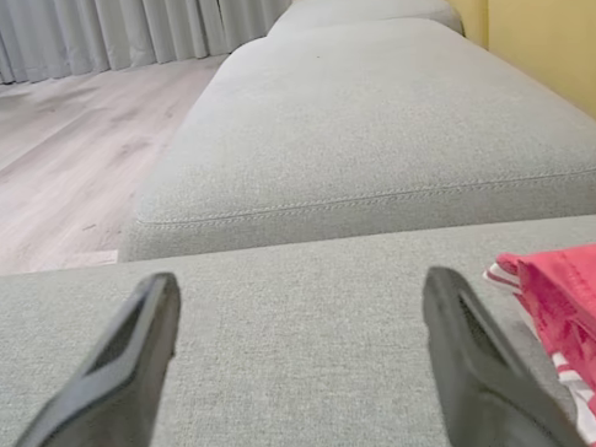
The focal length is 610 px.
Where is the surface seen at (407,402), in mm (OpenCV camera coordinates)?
(47, 76, 256)

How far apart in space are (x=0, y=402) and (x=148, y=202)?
14.79 inches

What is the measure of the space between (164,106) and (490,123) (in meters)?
2.143

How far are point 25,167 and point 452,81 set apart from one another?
5.504 ft

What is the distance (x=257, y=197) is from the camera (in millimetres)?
614

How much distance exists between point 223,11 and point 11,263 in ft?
8.520

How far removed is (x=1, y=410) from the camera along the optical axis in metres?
0.287

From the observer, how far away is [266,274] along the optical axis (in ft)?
1.287

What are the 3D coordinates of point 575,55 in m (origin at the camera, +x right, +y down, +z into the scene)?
(0.391, -0.236, 0.857)

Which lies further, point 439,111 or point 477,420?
point 439,111

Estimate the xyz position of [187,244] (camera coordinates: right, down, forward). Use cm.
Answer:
(-11.1, 2.2, 60.3)

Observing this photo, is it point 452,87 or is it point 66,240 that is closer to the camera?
point 452,87

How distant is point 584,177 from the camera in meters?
0.589

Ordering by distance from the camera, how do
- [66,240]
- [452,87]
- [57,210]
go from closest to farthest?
1. [452,87]
2. [66,240]
3. [57,210]

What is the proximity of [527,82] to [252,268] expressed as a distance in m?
0.575

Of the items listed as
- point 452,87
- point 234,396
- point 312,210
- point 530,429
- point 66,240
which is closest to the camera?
point 530,429

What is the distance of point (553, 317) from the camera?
0.250 meters

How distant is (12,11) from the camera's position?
12.050 ft

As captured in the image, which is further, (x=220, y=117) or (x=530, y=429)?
(x=220, y=117)

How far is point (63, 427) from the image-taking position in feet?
0.252

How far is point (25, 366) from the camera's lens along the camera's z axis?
321mm

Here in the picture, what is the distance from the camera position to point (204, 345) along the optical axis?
1.031 feet

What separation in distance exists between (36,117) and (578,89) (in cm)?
255.5
